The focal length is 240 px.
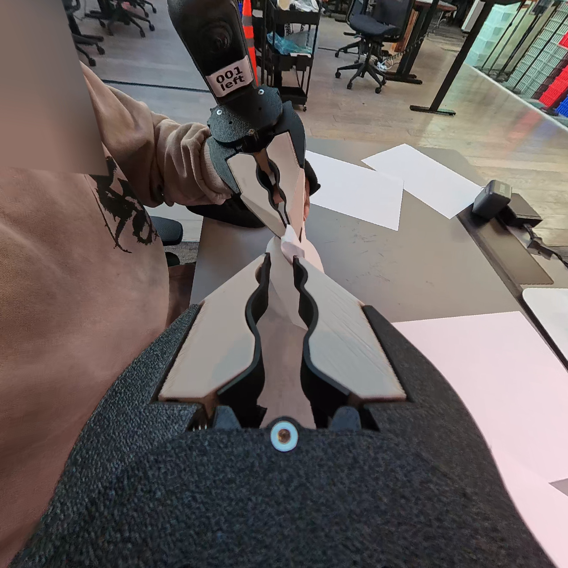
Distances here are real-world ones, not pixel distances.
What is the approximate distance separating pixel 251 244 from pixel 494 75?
20.725 feet

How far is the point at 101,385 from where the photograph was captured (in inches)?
9.50

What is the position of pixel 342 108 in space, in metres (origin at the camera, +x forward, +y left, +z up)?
(2.616, -0.638, 1.928)

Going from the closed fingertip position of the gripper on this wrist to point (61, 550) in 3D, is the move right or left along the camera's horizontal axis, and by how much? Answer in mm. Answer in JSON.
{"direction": "left", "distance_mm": 36}

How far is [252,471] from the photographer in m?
0.047

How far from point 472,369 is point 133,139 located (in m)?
0.603

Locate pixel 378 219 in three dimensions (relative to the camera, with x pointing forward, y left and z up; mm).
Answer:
(528, -210, 143)

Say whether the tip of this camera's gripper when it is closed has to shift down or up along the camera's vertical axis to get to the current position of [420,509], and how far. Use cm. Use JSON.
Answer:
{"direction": "down", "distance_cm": 5.4}

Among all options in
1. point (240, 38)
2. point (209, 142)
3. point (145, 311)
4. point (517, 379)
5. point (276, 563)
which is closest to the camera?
point (276, 563)

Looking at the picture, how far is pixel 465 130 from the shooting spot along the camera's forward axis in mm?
2658

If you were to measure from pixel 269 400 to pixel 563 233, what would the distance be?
2.567 meters

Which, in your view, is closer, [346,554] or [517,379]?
[346,554]

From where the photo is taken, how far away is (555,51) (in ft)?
11.065

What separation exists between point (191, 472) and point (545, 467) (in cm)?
45.7

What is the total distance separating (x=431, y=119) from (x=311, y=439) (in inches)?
145.68

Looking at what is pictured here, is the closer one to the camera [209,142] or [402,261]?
[209,142]

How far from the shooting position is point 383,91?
310.0cm

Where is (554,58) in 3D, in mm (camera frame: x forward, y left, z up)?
(3387, -3845, 3202)

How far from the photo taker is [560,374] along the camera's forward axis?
36.3 cm

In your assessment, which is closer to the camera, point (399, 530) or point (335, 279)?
point (399, 530)

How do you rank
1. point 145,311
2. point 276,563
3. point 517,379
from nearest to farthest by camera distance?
point 276,563, point 145,311, point 517,379

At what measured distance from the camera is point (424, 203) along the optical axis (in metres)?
0.580

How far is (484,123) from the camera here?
2837mm

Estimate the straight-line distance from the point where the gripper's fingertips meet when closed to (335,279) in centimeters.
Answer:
28.4

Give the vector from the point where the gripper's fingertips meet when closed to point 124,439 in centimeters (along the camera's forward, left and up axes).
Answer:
(-9.8, 3.7, -5.0)

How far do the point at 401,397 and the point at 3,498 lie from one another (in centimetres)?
30.5

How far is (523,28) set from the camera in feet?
12.386
